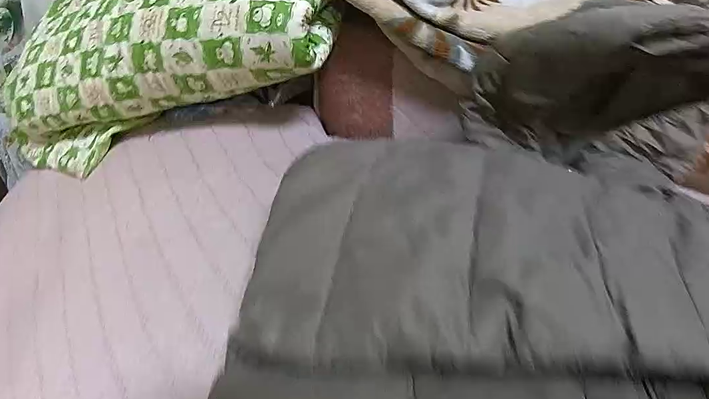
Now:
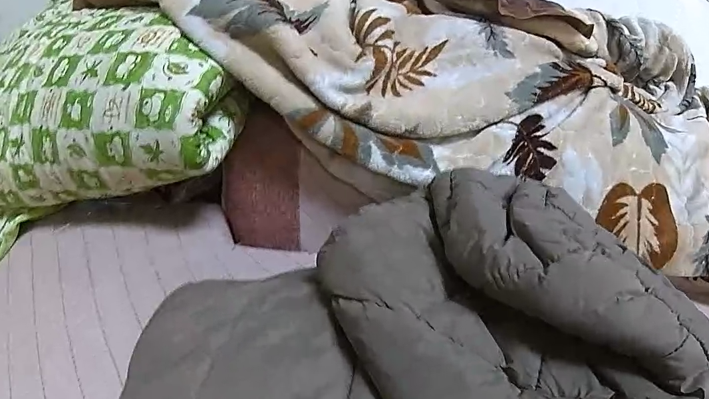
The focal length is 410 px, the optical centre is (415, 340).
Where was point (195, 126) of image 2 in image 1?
[304, 30]
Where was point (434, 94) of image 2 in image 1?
[509, 9]
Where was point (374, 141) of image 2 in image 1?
[463, 45]
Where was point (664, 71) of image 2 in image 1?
out of view
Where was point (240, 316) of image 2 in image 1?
[378, 163]
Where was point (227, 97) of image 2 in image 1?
[324, 10]
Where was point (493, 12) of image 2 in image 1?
out of view
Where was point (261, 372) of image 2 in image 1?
[406, 195]
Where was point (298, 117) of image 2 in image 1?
[395, 25]
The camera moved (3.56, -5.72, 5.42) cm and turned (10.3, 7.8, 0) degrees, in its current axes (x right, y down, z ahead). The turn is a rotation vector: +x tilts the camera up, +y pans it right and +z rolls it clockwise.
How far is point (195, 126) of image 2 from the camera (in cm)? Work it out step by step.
In image 1: (304, 30)
Lens distortion: too large to triangulate
Estimated depth: about 26.4 cm
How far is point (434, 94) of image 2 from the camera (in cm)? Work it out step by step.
In image 1: (509, 9)
Lens distortion: too large to triangulate
Estimated depth: about 35.4 cm
